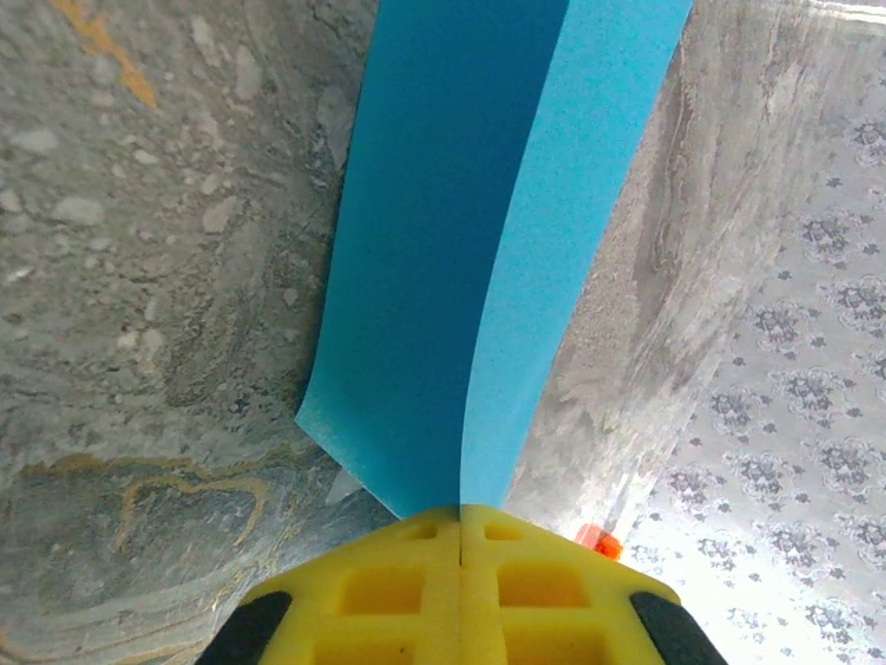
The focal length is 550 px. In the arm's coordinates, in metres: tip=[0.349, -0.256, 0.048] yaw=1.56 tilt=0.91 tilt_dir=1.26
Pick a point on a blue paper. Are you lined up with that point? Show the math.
Blue paper: at (503, 114)
Where the gripper would land if it went straight down: (331, 444)
Error right in the image ≈ 0.016 m
Error up in the image ≈ 0.065 m
Image right, in the arm's axes = (cos(yaw), sin(yaw)) = (cos(1.56), sin(1.56)) = (0.011, 1.000)
Image up, in the arm's axes = (-sin(yaw), cos(yaw)) = (-1.000, 0.011)
Move = error right × image right + error up × image up = 0.016 × (0.011, 1.000) + 0.065 × (-1.000, 0.011) = (-0.065, 0.017) m
Goal = tip + move = (0.349, -0.256) + (-0.065, 0.017) = (0.284, -0.239) m
Distance to move = √((-0.065)² + 0.017²) = 0.067 m
Lined up (within 0.02 m)? 0.067 ≥ 0.02, so no
